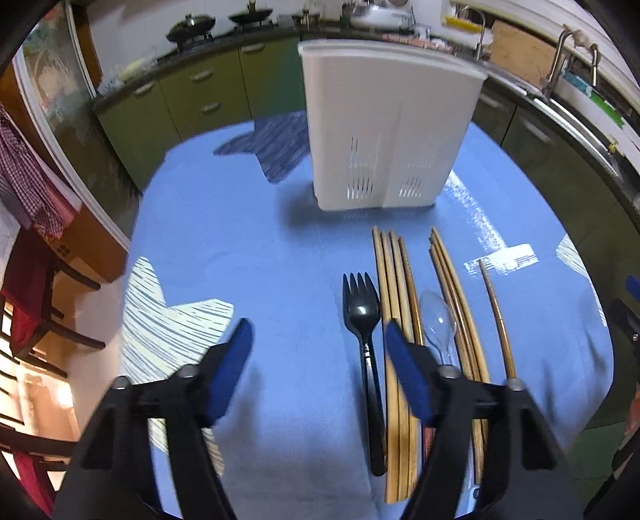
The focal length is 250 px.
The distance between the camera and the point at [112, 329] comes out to 90.0 cm.
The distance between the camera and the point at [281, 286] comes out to 20.8 cm.
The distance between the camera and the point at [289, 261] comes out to 22.1 cm.
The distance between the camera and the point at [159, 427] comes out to 14.1 cm.
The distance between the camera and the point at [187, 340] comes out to 18.4 cm.
